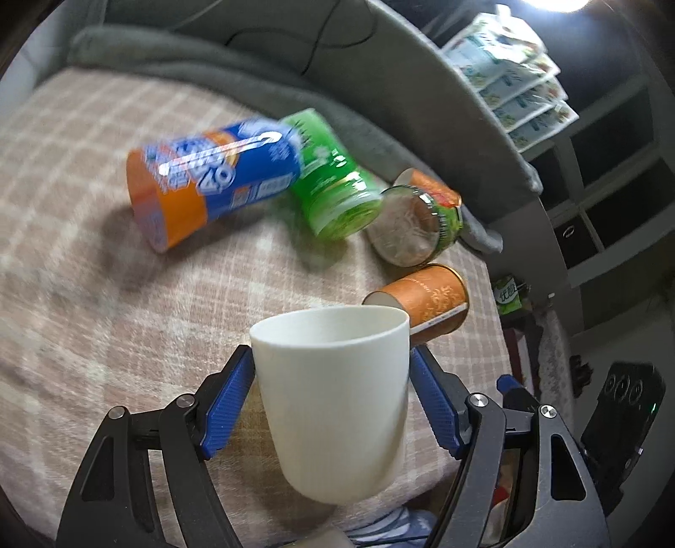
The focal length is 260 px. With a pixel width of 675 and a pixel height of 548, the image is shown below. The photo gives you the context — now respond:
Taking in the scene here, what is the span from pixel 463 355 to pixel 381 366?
0.862 feet

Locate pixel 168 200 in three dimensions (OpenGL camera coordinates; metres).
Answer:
(-0.079, 0.039, -0.103)

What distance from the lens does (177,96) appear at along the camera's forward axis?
186 mm

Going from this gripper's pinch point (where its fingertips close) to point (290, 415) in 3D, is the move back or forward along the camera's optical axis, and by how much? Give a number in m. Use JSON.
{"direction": "back", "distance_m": 0.041}

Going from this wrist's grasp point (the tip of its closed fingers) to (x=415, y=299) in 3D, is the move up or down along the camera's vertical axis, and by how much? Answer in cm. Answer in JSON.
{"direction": "up", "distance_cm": 2.1}

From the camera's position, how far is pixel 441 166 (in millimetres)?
375

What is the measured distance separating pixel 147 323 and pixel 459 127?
43.0 cm

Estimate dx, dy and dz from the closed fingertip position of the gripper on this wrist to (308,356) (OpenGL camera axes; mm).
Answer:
(-8, 10, 48)

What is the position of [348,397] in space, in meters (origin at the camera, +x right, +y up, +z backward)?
(0.006, -0.041, -0.084)

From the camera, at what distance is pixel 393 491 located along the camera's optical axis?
0.162m

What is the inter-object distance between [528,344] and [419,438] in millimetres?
959

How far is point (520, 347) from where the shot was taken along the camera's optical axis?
69.1 cm

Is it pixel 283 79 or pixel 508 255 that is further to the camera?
pixel 508 255

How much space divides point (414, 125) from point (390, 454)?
382mm

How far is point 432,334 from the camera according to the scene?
0.633ft

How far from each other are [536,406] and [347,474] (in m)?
0.118

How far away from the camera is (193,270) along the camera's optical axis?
0.151 meters

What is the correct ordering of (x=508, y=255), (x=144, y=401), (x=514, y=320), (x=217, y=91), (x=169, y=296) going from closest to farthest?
(x=144, y=401) → (x=169, y=296) → (x=217, y=91) → (x=508, y=255) → (x=514, y=320)

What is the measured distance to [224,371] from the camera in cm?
9.2

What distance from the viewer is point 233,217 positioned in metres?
0.185

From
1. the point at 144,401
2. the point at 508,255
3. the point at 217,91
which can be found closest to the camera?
the point at 144,401

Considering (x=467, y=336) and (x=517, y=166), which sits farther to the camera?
(x=517, y=166)

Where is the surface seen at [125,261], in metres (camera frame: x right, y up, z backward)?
(-0.128, 0.012, -0.122)

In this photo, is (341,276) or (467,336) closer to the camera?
(341,276)

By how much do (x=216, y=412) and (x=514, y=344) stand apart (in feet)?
2.690

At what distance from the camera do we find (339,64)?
0.236 meters

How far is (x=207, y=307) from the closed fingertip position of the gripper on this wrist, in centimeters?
8.1
